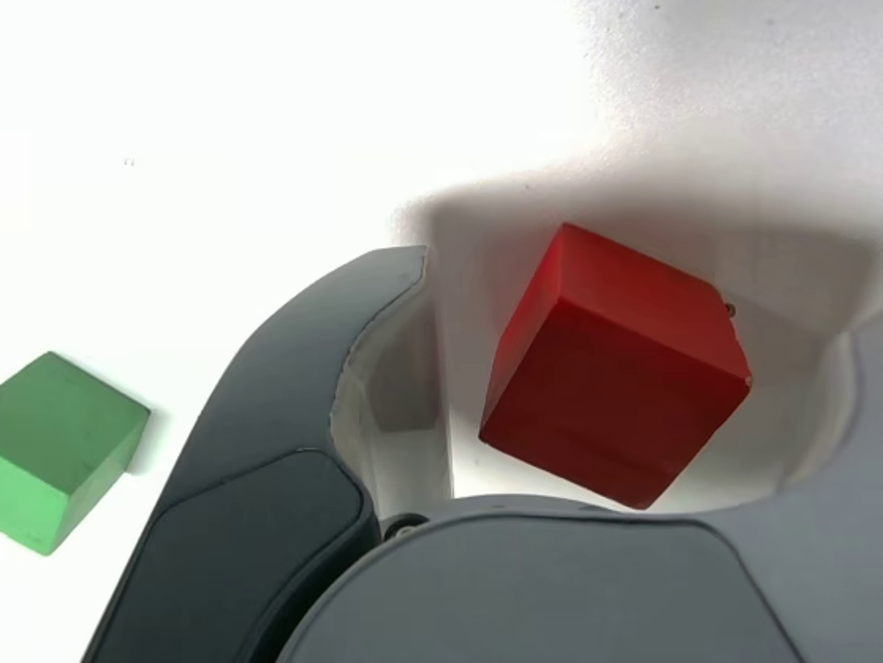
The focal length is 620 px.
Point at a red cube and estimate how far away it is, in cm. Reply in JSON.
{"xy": [617, 374], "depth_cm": 11.6}
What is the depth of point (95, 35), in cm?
14.8
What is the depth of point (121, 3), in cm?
14.3
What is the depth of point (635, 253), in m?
0.14
